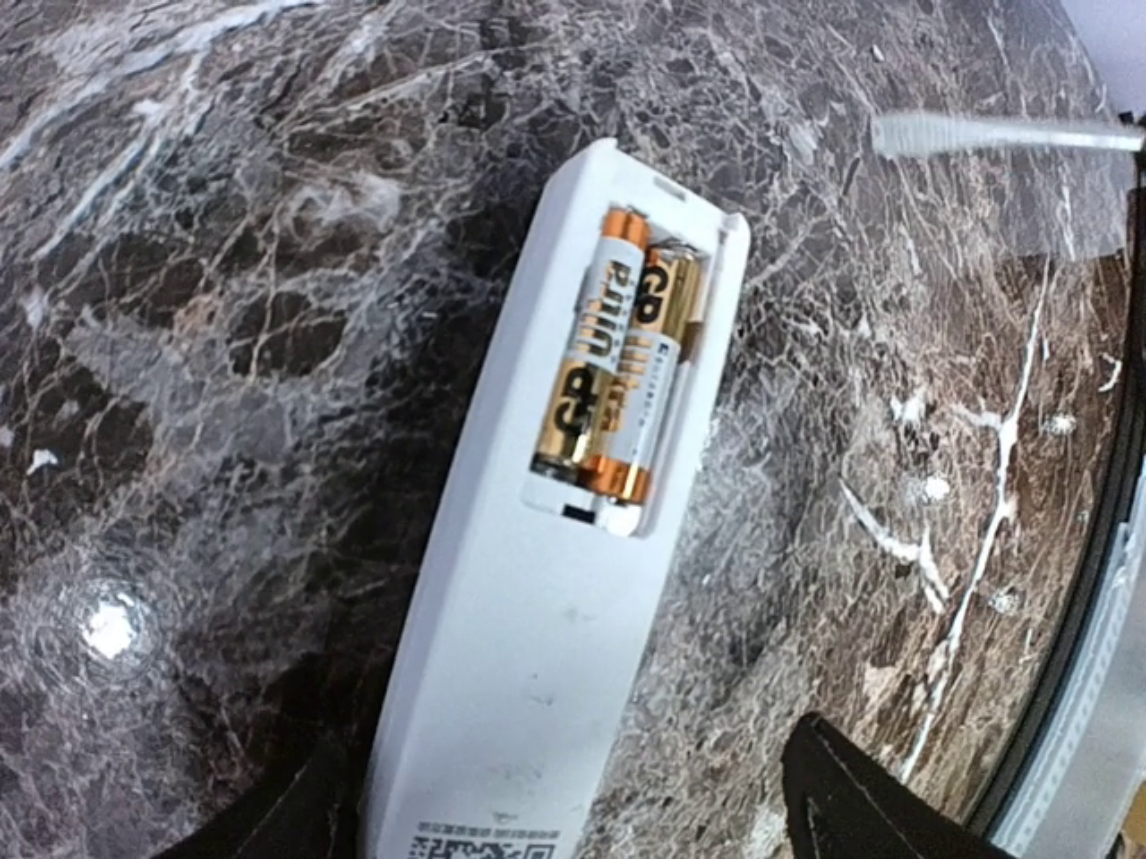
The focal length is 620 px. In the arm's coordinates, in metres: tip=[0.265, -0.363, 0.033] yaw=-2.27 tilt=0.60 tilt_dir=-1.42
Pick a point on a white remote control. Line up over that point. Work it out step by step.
White remote control: at (538, 680)
Where the gripper would land: (572, 756)
Gap right in the image ≈ -0.007 m
Gap up in the image ≈ 0.016 m
Image right, in the arm's axes = (cos(yaw), sin(yaw)) = (cos(-2.27), sin(-2.27)) = (-0.644, -0.765)
Image up, in the arm's axes = (-sin(yaw), cos(yaw)) = (0.765, -0.644)
Move = gap right × image right + gap up × image up = -0.007 × (-0.644, -0.765) + 0.016 × (0.765, -0.644) = (0.017, -0.005) m
Goal = tip + move = (0.265, -0.363) + (0.017, -0.005) = (0.282, -0.368) m
Distance to move = √(0.017² + (-0.005)²) = 0.018 m
Lined up before moving (within 0.02 m)? 0.018 < 0.02, so yes
